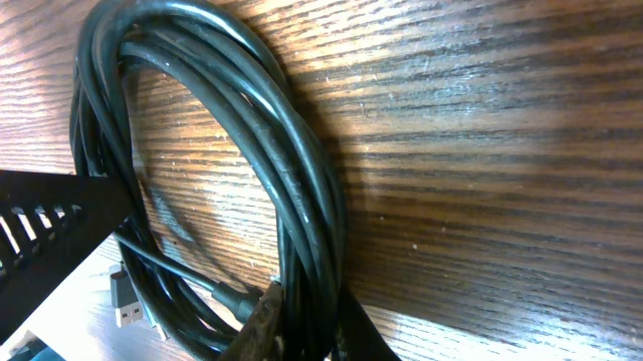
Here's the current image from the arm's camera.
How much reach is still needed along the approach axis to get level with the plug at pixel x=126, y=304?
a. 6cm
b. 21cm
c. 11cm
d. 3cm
a
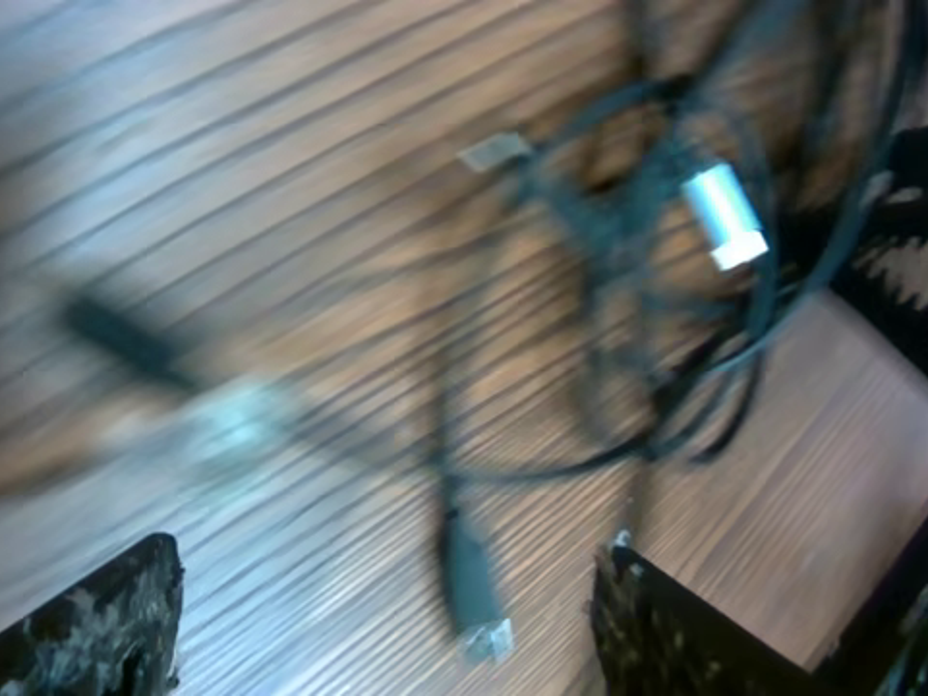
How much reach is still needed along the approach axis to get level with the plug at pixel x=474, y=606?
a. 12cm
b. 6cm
b
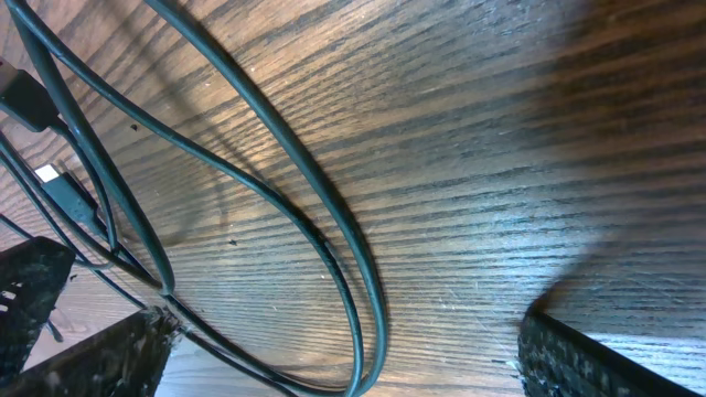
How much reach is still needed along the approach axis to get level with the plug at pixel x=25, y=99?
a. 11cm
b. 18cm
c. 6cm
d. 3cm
c
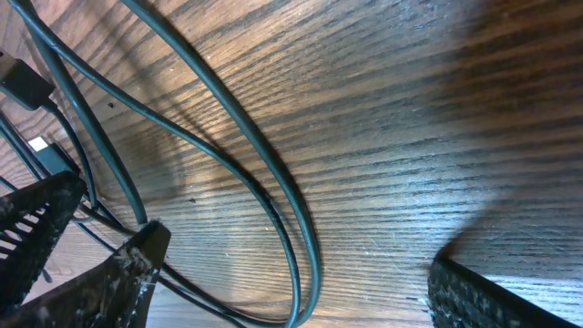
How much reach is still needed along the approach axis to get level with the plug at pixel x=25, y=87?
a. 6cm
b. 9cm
a
